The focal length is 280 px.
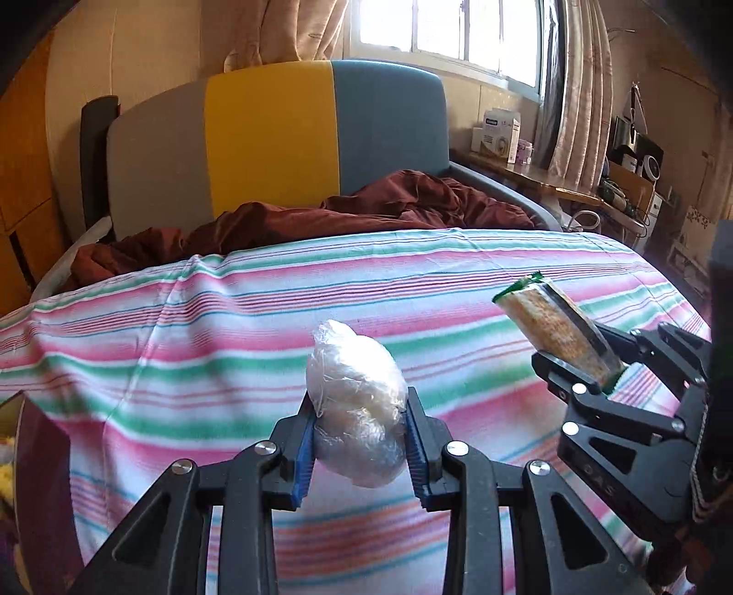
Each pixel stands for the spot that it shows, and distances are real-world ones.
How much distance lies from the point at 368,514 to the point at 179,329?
7.64 inches

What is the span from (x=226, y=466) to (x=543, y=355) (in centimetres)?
17.1

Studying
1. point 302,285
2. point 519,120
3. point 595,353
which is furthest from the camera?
point 519,120

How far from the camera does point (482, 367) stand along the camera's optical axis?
0.592 ft

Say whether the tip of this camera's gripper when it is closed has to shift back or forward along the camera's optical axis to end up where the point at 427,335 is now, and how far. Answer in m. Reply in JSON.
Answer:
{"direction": "forward", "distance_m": 0.072}

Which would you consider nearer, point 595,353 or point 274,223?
point 595,353

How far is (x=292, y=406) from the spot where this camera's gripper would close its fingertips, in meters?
0.05

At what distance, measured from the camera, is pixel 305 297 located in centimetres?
22.9

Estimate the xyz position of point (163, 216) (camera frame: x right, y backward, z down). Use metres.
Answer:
(-0.589, -0.651, -0.308)

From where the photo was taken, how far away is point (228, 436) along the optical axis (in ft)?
0.43

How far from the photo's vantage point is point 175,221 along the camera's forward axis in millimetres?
672

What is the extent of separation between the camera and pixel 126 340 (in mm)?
181

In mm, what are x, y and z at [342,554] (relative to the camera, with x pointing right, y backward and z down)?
(-8, -91, 103)

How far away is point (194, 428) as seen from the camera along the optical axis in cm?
13.4

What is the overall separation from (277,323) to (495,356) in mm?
164

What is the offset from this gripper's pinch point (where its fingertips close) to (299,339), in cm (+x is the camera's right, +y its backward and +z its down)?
(-4.2, -6.3, -2.1)

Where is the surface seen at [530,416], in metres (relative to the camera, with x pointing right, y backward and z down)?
(0.109, -0.148, 0.062)

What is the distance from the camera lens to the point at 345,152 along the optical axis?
70.4 cm

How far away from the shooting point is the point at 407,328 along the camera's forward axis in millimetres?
208

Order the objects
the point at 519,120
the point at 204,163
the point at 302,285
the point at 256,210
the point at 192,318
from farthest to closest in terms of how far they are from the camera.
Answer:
the point at 519,120 → the point at 204,163 → the point at 256,210 → the point at 302,285 → the point at 192,318

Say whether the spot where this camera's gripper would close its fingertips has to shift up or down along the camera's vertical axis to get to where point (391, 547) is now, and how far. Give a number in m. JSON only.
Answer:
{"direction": "down", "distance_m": 0.067}

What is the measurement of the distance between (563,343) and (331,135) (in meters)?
0.78

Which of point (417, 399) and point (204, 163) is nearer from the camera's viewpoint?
point (417, 399)

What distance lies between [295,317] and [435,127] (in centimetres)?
85.7

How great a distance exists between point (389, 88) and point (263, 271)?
2.557ft

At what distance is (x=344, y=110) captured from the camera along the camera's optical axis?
64.3 cm
